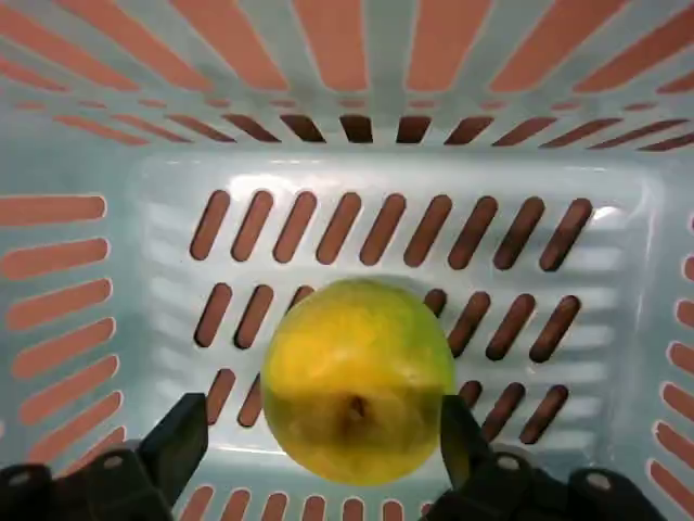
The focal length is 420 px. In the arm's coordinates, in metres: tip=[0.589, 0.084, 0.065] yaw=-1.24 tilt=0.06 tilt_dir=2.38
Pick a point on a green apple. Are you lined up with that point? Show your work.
Green apple: pixel (358, 381)
Where the gripper would land: (326, 403)
Gap right in the picture ≈ 0.012 m
Gap up in the picture ≈ 0.011 m
Picture right, in the arm's axes = (cos(yaw), sin(yaw)) = (cos(-1.24), sin(-1.24)) = (0.325, -0.946)
Picture up, in the arm's axes = (-sin(yaw), cos(yaw)) = (0.946, 0.325)
Move = gap right · picture right + gap up · picture up = 0.012 · (0.325, -0.946) + 0.011 · (0.946, 0.325) = (0.014, -0.008) m
Goal = tip + move = (0.589, 0.084) + (0.014, -0.008) = (0.603, 0.076) m
Length of the move = √(0.014² + (-0.008)²) = 0.016 m
Lined up (within 0.02 m)? 0.016 < 0.02, so yes
